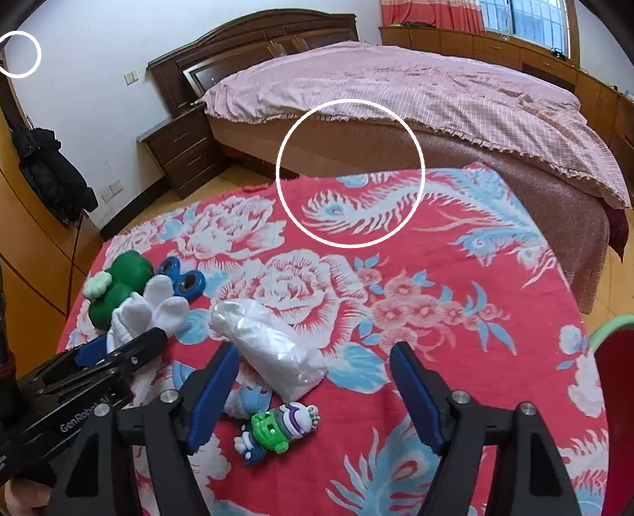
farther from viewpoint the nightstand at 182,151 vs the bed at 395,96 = nightstand
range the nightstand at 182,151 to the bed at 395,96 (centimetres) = 128.5
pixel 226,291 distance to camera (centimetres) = 19.4
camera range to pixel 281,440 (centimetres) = 10.0
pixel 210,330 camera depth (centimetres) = 17.2
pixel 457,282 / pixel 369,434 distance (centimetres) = 11.3
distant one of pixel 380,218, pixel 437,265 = pixel 380,218
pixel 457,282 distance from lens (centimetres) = 15.7
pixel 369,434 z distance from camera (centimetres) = 10.9
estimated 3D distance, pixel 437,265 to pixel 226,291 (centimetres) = 16.1
